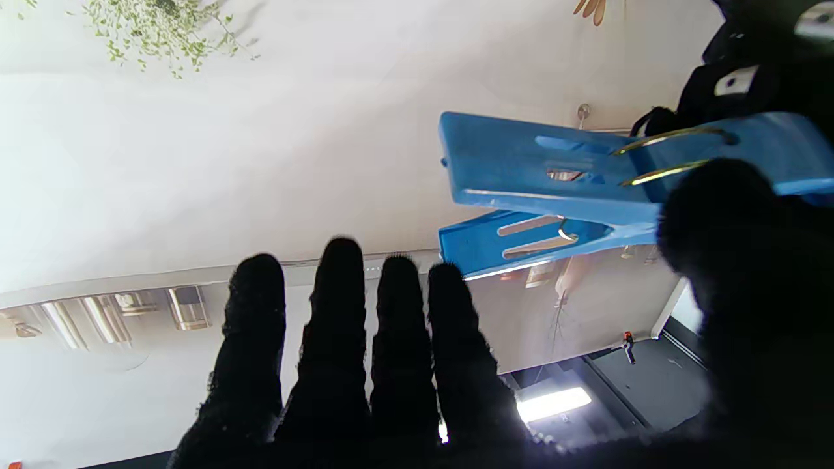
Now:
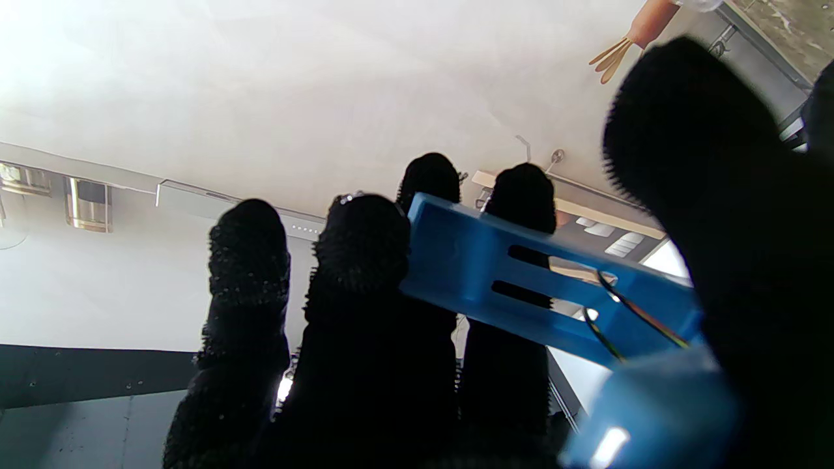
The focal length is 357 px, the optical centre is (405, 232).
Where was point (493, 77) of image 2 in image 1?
[485, 65]
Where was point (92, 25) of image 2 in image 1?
[151, 159]
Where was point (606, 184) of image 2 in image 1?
hidden
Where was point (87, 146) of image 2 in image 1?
[174, 258]
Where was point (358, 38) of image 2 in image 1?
[352, 83]
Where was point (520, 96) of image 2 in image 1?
[518, 71]
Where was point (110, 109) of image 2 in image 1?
[182, 221]
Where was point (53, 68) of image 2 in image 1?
[133, 204]
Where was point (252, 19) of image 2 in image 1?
[263, 105]
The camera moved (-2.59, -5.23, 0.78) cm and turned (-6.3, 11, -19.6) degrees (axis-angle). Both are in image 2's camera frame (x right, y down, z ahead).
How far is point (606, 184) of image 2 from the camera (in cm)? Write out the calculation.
In image 1: hidden, so can't triangulate
Depth ≈ 84.5 cm
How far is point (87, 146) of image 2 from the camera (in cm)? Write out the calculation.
In image 1: (174, 258)
Lens distortion: small
With the camera's turn undone = (174, 258) rotated by (6.3, -11, 19.6) degrees = (72, 114)
Parallax in y = 114 − 146 = -32 px
Pixels from centre = 114 − 232 = -118 px
Depth = (focal length × move down − pixels from centre × move ahead) / parallax = (357 × (-5.23) − (-118) × 0.78) / (-32) = (-1867.11 − (-92.04)) / (-32) = -1775.07 / (-32) = 55.5 cm
